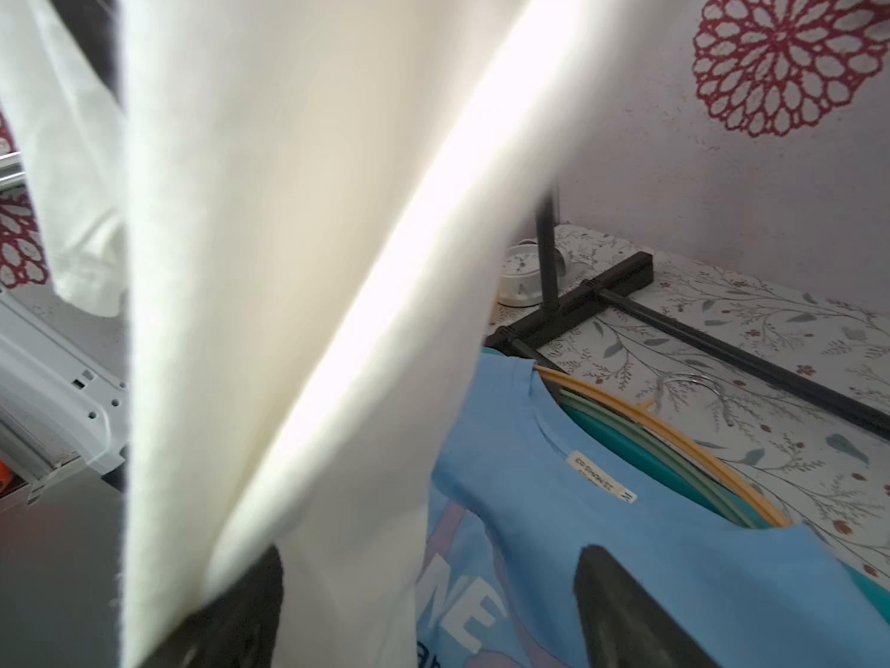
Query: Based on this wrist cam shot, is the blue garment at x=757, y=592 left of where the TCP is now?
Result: No.
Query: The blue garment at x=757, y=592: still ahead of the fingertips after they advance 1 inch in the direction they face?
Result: Yes.
